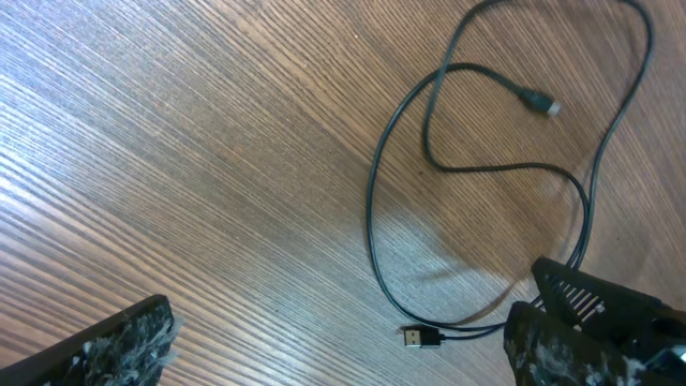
Input: How far forward until the jaws are level with the small plug at column 539, row 102?
Output: Roughly 16.7 cm ahead of the tips.
Input: For a straight-on approach to the small plug at column 539, row 102, what lateral and vertical repositioning does the gripper need first?
Output: Slide 13.3 cm to the right and 2.5 cm up.
Input: my fingertips and the black USB plug at column 422, row 337, less than 10 cm apart? (Y/N)
Output: N
